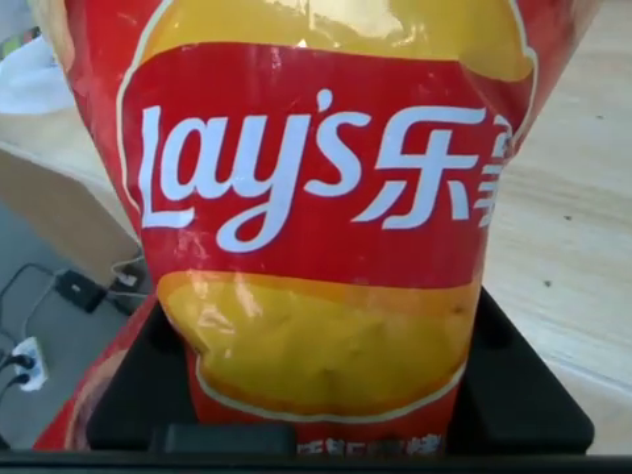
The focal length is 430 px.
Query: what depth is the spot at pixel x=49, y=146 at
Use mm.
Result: 493 millimetres
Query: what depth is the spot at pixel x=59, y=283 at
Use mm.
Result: 1583 millimetres
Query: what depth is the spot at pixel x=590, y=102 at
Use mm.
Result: 363 millimetres
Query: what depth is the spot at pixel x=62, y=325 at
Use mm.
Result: 1501 millimetres
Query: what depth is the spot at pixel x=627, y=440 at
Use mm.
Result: 284 millimetres
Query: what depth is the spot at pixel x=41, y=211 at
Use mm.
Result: 1231 millimetres
